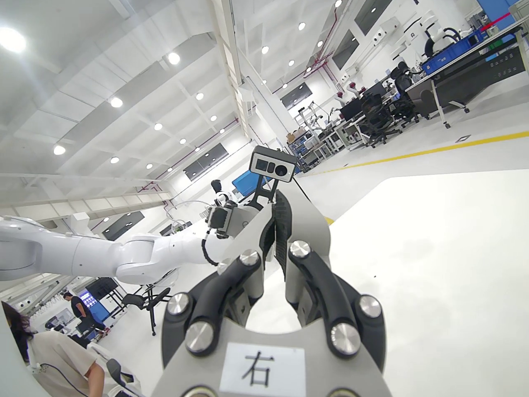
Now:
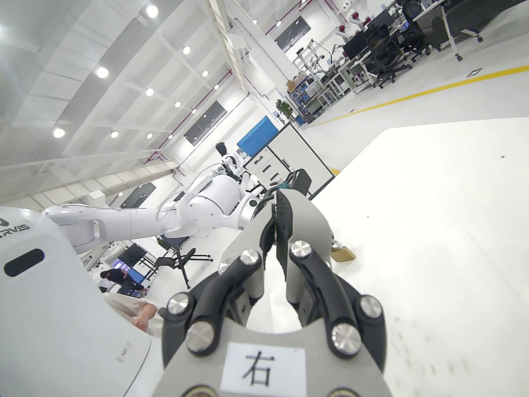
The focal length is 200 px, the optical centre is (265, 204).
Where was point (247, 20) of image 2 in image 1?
[257, 79]
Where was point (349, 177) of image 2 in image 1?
[347, 223]
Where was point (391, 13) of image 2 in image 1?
[384, 85]
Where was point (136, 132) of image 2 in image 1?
[137, 161]
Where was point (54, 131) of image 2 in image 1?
[55, 148]
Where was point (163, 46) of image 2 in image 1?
[179, 89]
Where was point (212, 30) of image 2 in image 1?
[225, 82]
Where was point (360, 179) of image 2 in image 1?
[361, 225]
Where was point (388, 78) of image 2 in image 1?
[380, 139]
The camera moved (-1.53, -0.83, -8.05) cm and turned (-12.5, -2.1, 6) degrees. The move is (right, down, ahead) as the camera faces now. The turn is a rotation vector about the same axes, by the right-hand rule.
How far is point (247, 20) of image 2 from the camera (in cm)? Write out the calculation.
Match in image 1: (257, 79)
Lens distortion: too large to triangulate
Estimated depth ~ 442.9 cm
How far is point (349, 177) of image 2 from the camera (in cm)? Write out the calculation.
Match in image 1: (347, 223)
Lens distortion: small
Corrected for the turn = (347, 223) rotated by (12.5, 2.1, -6) degrees = (356, 170)
Disparity in x = 356 - 349 = 7 px, too small to triangulate
Estimated depth ~ 61.3 cm
